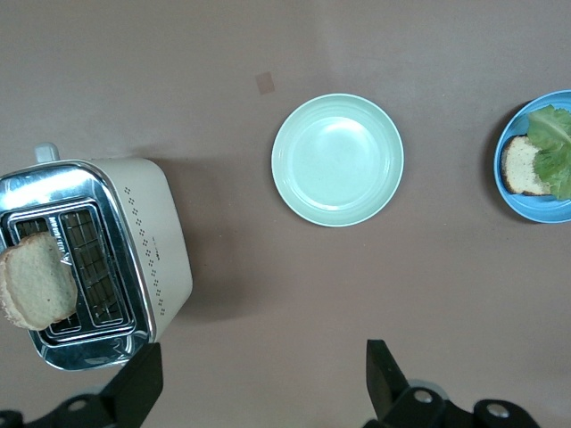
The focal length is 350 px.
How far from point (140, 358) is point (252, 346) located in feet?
1.65

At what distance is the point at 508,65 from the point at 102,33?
611 mm

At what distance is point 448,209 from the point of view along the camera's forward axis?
55.6 centimetres

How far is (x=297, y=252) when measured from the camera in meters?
0.57

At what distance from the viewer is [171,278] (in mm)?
474

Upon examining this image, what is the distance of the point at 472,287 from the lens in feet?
1.90

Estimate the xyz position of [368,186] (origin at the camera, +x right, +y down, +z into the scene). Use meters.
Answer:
(0.126, -0.049, 0.543)

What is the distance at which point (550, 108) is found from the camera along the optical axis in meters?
0.50

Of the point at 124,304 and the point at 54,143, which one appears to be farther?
the point at 54,143

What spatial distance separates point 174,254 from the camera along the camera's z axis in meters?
0.49

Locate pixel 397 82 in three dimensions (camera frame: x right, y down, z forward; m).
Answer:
(0.165, -0.205, 0.520)

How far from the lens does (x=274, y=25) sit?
507 millimetres

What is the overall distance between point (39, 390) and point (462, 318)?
766 mm

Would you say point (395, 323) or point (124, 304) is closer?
point (124, 304)

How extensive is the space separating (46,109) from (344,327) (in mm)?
597

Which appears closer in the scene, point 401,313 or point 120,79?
point 120,79

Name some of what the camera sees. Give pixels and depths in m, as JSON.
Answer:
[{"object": "plate", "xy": [536, 203], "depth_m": 0.542}]

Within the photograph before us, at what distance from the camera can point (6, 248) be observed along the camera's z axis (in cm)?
38.5
